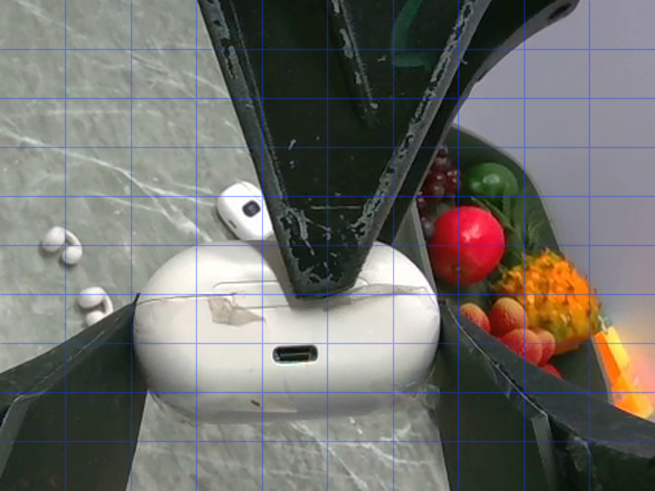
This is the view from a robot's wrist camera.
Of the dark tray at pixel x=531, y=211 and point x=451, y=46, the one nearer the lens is point x=451, y=46.
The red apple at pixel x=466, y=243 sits 61cm from the camera.
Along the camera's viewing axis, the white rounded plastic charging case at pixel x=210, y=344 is 12cm out.
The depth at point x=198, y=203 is 51cm.
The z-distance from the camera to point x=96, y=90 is 49cm.
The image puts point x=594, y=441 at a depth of 7cm.
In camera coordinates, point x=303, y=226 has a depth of 12cm.
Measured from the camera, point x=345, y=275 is 12cm away.
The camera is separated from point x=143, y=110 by 52cm.
